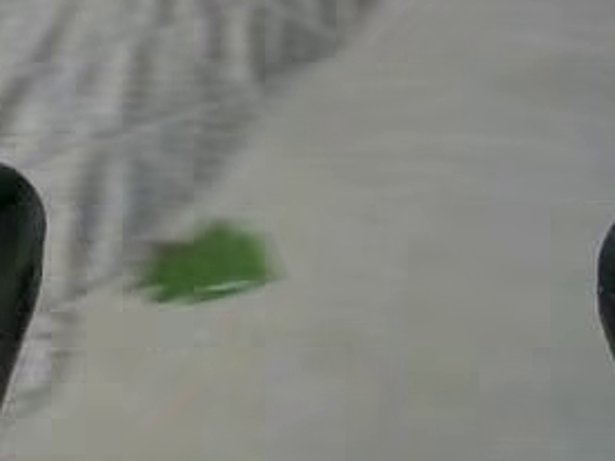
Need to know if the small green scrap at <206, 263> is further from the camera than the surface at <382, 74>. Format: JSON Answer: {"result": false}
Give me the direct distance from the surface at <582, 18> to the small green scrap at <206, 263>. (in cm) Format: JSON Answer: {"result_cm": 15}
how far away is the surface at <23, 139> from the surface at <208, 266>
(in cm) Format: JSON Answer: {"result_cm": 29}
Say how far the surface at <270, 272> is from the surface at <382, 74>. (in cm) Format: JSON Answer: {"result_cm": 10}
